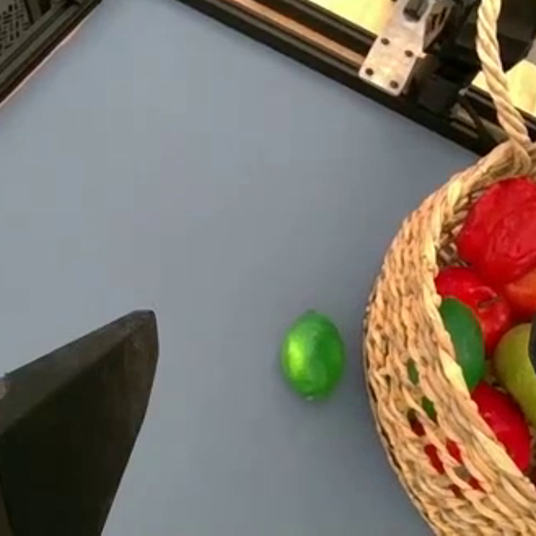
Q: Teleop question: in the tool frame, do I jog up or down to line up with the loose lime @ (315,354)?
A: down
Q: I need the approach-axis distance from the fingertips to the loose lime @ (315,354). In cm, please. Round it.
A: 26 centimetres
